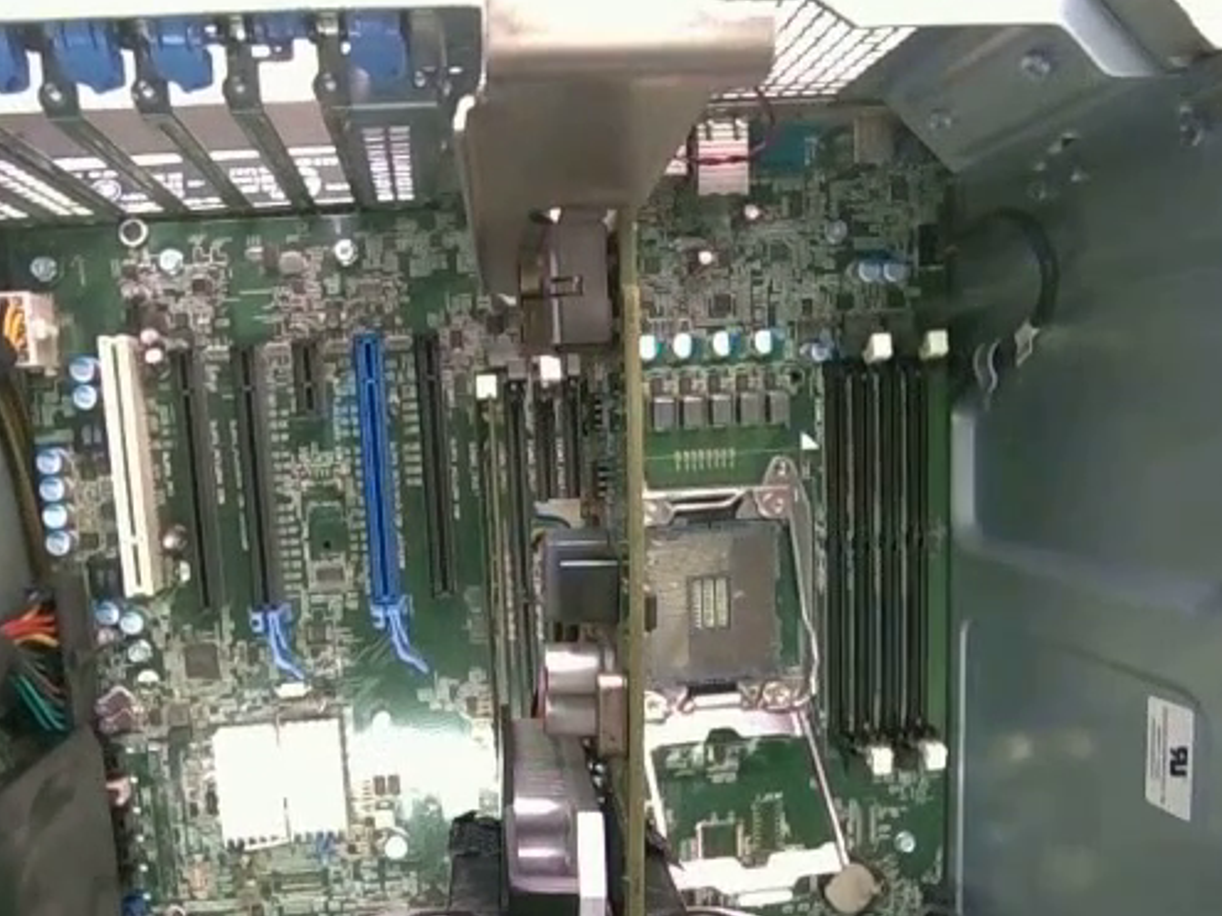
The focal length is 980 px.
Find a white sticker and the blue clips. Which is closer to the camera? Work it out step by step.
White sticker: at (1168, 759), depth ≈ 24.6 cm
Blue clips: at (87, 60), depth ≈ 20.4 cm
Comparison: 20.4 < 24.6
Closer: blue clips
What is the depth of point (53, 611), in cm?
31.4
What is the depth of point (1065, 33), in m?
0.205
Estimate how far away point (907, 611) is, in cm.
35.8
